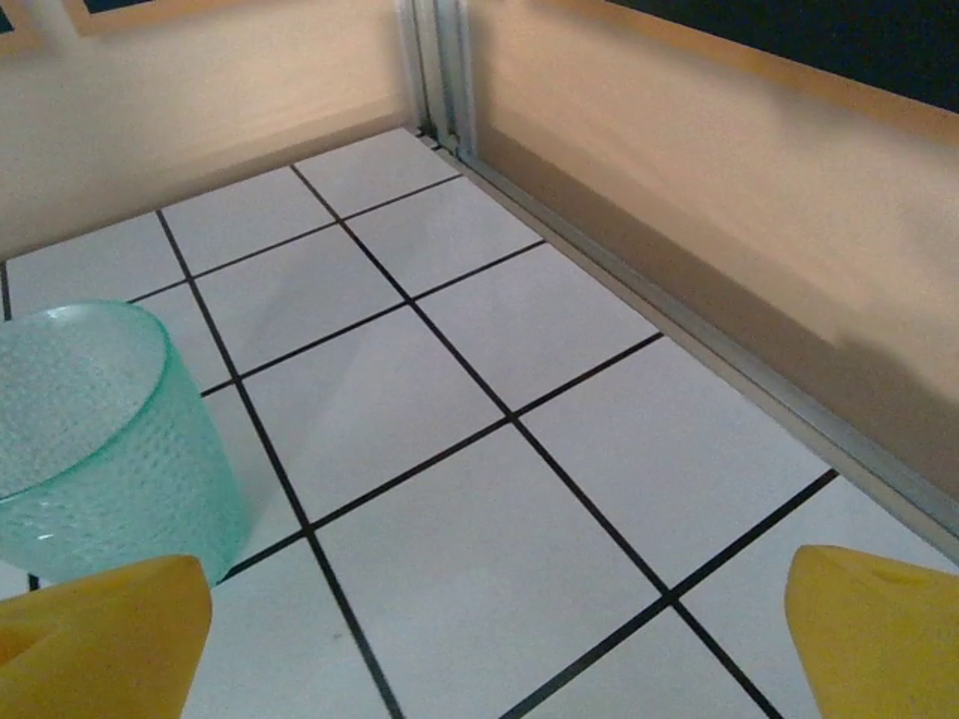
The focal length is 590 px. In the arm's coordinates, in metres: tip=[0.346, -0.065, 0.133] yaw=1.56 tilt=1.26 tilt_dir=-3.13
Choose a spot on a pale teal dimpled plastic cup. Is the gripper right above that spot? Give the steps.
Pale teal dimpled plastic cup: at (117, 478)
Spot straight below the gripper: below the picture
Offset right in the picture ~ -0.102 m
Offset up in the picture ~ 0.049 m
Picture right, in the arm's axes = (cos(yaw), sin(yaw)) = (cos(1.56), sin(1.56)) = (0.011, 1.000)
Picture up, in the arm's axes = (-sin(yaw), cos(yaw)) = (-1.000, 0.011)
Move = offset right * picture right + offset up * picture up = -0.102 * (0.011, 1.000) + 0.049 * (-1.000, 0.011) = (-0.050, -0.101) m
New position = tip + move = (0.346, -0.065) + (-0.050, -0.101) = (0.296, -0.166) m
Length of the move = sqrt((-0.050)**2 + (-0.101)**2) = 0.113 m
Lined up (within 0.02 m)? 0.113 >= 0.02, so no
